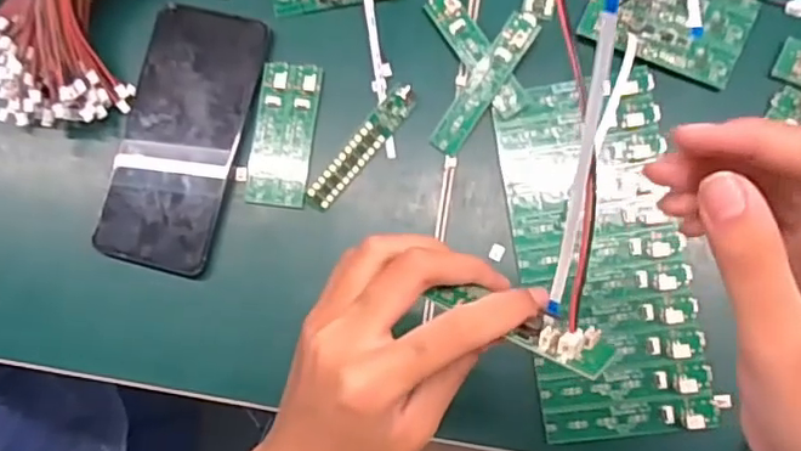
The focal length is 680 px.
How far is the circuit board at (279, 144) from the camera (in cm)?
39.8
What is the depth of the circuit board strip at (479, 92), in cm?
37.7
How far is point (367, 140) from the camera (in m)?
0.383
